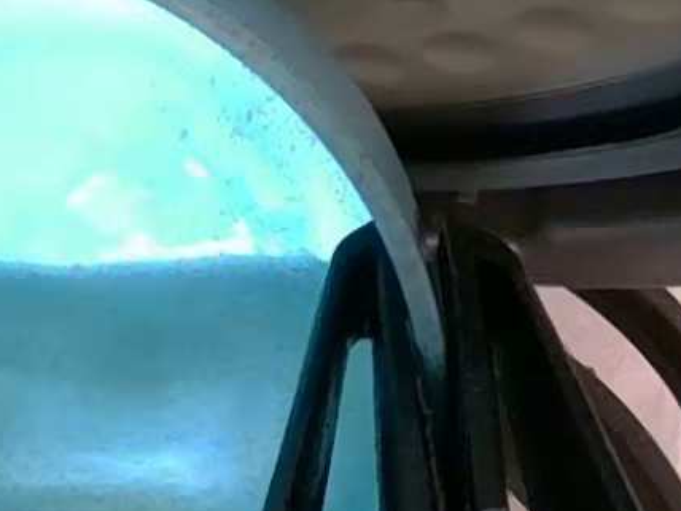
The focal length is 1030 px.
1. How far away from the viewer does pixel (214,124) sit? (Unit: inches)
approximately 5.8 inches
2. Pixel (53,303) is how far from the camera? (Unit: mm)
approximately 160 millimeters
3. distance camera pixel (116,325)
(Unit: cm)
approximately 16.0 centimeters
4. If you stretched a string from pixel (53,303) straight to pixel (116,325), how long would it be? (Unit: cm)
approximately 1.1 centimeters
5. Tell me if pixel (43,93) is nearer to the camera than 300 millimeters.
yes
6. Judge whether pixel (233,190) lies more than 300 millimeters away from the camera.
no
